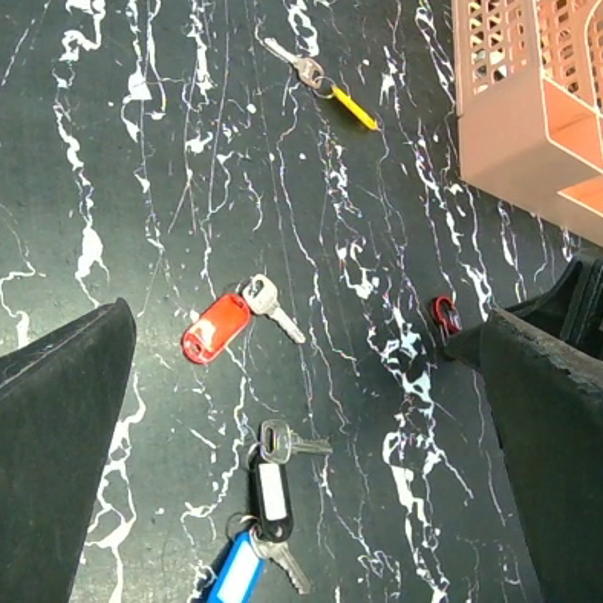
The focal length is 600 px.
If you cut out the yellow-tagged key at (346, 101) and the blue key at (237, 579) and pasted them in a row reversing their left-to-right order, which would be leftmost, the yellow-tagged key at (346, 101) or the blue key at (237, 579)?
the yellow-tagged key
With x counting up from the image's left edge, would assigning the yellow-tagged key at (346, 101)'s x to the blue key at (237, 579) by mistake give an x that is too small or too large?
too large
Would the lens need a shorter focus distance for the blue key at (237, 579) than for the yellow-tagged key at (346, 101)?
yes
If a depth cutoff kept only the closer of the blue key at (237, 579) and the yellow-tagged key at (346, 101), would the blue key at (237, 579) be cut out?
no
